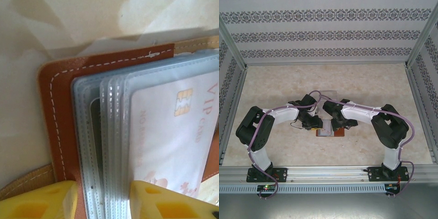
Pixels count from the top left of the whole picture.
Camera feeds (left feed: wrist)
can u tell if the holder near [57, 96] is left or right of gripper left
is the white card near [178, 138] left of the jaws nope
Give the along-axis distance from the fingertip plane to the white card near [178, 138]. 13 mm
